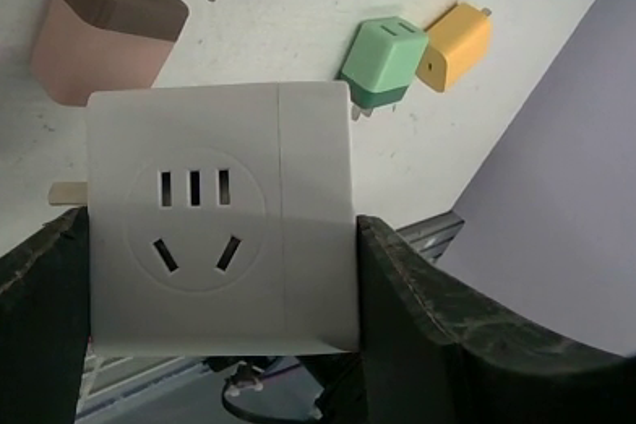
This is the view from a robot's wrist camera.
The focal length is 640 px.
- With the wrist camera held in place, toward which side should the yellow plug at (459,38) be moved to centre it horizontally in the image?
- left
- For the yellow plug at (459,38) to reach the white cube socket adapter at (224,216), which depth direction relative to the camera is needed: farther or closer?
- closer
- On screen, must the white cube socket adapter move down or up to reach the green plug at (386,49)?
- up
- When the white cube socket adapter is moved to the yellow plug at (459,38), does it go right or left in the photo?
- right
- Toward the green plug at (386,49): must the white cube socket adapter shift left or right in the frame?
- right
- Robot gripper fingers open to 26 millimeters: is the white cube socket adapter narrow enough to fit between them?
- no
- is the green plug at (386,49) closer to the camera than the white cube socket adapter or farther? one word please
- farther
